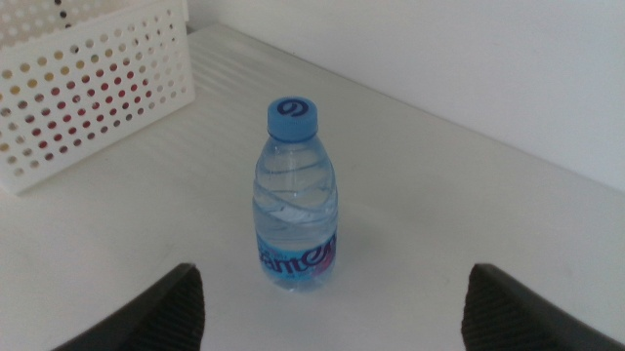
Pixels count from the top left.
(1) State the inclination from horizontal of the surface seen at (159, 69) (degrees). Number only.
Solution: 84
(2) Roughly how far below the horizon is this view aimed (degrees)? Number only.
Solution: 42
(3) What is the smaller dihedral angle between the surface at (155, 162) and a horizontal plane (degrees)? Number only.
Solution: 0
